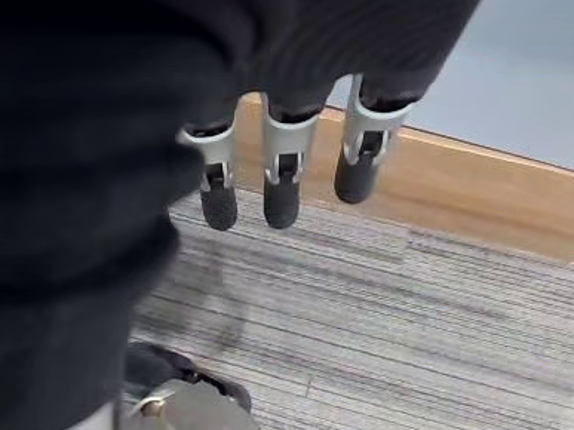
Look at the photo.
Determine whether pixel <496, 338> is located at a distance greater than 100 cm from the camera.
No.
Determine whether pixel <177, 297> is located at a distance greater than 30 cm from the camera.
Yes.
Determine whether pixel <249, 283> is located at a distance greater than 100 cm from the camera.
No.
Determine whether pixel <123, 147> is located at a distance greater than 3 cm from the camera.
Yes.
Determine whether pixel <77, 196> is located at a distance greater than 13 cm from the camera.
No.
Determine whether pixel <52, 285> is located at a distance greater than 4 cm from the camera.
Yes.
